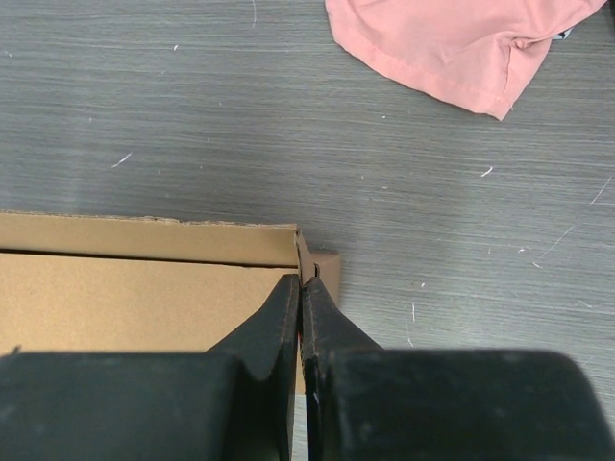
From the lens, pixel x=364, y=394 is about 1.3 inches away.
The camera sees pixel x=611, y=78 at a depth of 13.7 inches.
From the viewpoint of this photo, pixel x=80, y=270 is 7.9 inches away.
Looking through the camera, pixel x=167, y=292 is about 7.6 inches away.
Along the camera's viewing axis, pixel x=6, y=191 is 16.7 inches out.
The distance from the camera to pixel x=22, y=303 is 8.1 inches.
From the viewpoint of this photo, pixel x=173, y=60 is 16.1 inches away.
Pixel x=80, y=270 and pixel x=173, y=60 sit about 11.0 inches from each other.
